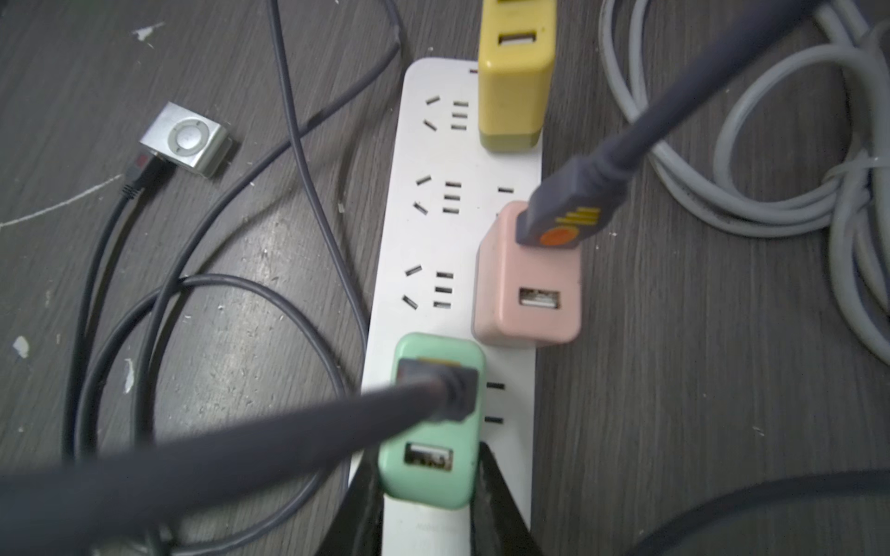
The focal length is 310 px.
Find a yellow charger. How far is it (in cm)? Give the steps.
Position in the image: (517, 39)
Opposite edges: (478, 74), (551, 76)
Size in the image = √((551 − 478)² + (76 − 74)²) = 73 px
Actual size ≈ 2.6 cm
Depth = focal length × actual size / size in the image = 310 × 2.6 / 73 = 11.0 cm
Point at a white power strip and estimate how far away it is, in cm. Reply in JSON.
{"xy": [452, 184], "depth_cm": 15.3}
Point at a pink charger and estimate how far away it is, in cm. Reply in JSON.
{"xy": [526, 304], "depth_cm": 10.1}
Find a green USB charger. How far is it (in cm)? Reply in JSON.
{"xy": [428, 458], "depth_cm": 8.0}
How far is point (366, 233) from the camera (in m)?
0.172
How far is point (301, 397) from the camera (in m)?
0.154
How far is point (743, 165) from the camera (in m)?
0.180
